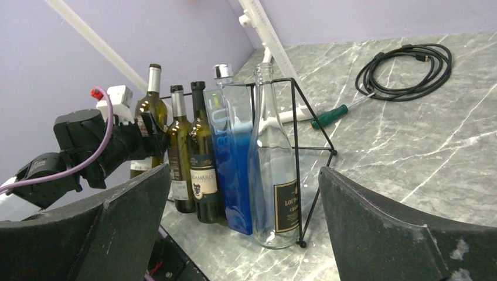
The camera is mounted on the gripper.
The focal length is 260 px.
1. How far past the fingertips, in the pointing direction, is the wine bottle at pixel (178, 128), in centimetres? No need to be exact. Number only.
29
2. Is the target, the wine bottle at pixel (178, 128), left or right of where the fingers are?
left
